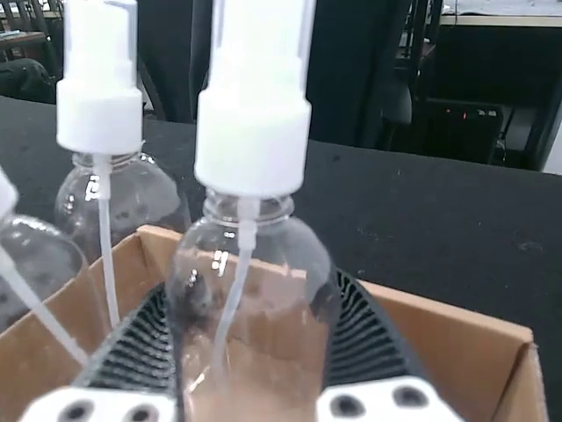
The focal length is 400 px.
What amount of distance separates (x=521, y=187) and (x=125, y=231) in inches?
9.73

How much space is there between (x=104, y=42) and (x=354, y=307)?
0.095 m

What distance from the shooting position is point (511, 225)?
0.230m

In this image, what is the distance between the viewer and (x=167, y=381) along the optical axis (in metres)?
0.084

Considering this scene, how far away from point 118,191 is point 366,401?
0.306ft

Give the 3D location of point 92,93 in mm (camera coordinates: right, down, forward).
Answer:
(-48, -30, 105)

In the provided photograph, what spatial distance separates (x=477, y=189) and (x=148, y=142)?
10.50 inches

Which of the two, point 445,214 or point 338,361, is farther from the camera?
point 445,214

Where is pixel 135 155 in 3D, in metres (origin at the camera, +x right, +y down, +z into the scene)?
(-0.043, -0.016, 0.122)

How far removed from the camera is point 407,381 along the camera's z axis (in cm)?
7.8

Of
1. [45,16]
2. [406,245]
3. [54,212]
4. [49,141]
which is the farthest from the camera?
[45,16]

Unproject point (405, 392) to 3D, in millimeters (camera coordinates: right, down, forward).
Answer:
(25, 35, 77)

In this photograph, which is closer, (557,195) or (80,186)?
(80,186)

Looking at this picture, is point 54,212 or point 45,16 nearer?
point 54,212

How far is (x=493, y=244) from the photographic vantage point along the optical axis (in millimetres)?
219

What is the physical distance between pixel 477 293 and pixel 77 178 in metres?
0.179

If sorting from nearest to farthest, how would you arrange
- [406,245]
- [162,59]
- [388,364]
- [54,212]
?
[388,364] → [406,245] → [54,212] → [162,59]

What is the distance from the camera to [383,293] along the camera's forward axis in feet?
0.424

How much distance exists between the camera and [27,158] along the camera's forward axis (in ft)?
1.087

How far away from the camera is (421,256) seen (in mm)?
213

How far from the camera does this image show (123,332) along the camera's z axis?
0.092 metres

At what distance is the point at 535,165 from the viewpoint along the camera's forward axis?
145.8cm

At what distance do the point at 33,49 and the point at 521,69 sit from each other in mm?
1884
